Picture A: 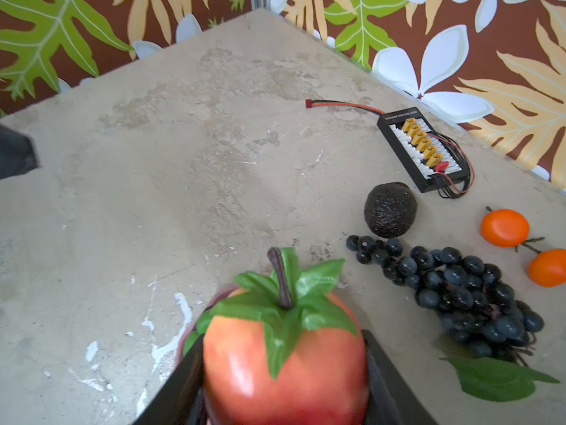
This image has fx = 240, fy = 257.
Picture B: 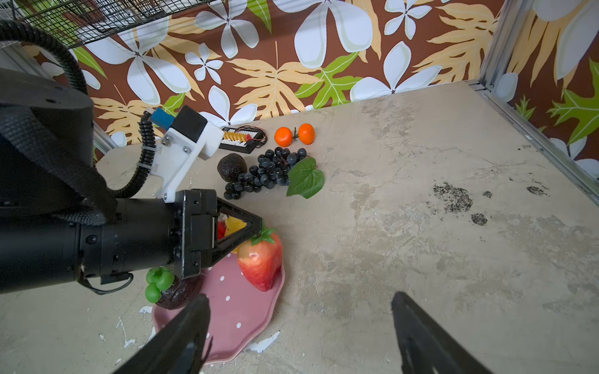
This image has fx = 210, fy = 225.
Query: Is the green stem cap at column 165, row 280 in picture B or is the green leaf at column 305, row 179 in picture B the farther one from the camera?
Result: The green leaf lies farther out.
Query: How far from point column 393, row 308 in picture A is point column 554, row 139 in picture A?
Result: Around 340 millimetres, point to point.
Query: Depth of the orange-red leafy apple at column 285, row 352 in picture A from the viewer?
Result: It's roughly 66 millimetres from the lens.
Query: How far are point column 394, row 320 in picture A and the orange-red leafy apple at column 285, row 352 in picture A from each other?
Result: That's roughly 244 millimetres.
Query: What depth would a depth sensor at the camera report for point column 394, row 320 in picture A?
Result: It's 265 millimetres away.
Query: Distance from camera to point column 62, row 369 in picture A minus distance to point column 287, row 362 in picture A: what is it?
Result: Point column 62, row 369 in picture A sits 172 millimetres further back.
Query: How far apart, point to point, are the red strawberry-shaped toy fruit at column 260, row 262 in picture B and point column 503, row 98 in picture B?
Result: Around 675 millimetres, point to point.
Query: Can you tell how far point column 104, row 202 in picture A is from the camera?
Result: I'd say 333 millimetres.
